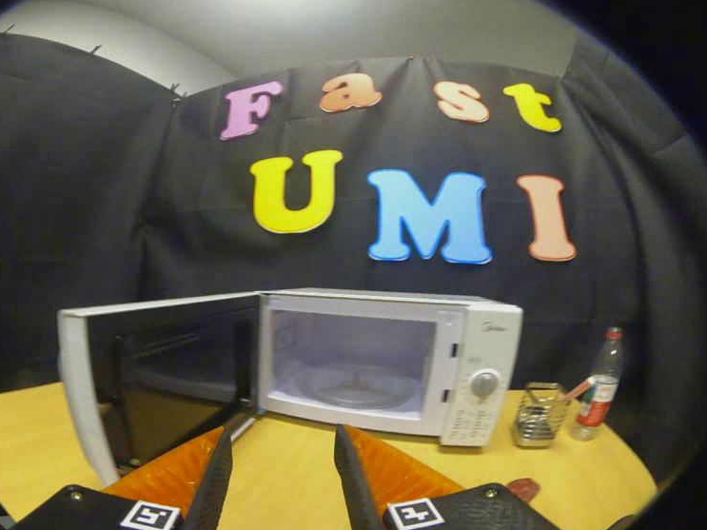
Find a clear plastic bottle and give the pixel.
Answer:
(599, 384)

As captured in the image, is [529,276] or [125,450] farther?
[529,276]

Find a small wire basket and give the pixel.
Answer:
(540, 415)

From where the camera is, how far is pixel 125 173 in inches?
34.78

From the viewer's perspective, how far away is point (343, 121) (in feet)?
3.112

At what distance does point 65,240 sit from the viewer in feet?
2.184

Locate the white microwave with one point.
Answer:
(391, 362)

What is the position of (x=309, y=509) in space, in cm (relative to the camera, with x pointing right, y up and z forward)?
(-2.7, -27.6, 21.6)

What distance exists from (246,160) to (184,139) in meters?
0.358

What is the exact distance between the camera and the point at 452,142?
2.840 feet

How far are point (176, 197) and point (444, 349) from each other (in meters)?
1.064

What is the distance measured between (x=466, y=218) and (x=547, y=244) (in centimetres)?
25.4

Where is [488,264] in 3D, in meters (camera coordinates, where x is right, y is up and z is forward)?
(0.363, 0.014, 0.781)

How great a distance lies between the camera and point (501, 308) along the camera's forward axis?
0.362m

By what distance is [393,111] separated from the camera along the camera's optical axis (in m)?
0.922

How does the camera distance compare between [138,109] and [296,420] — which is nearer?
[296,420]

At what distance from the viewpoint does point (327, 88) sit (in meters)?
0.998

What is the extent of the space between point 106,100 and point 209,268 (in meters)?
0.929

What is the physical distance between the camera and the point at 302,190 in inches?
36.24

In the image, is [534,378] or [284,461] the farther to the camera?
[534,378]
